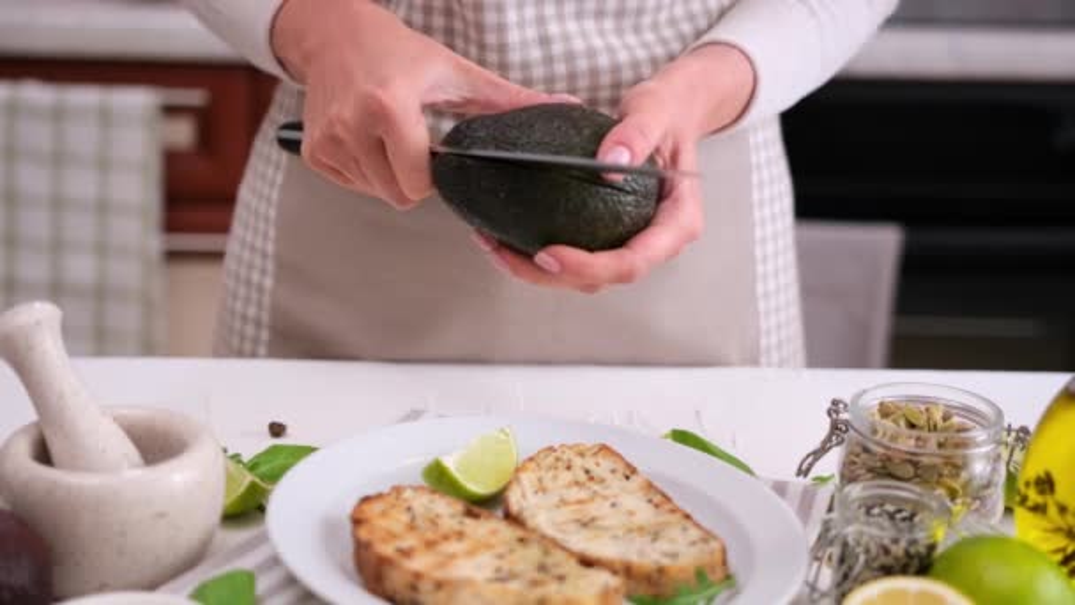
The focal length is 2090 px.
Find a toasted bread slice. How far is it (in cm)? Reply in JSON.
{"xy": [612, 519], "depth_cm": 97.0}
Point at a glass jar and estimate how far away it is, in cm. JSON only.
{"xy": [923, 443], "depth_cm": 97.7}
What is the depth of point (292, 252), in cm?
131.6
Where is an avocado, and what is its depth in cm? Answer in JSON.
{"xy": [538, 186], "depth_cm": 102.5}
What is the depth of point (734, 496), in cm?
99.9
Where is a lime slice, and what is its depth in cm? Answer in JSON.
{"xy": [476, 467], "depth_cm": 101.5}
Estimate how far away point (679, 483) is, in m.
1.02
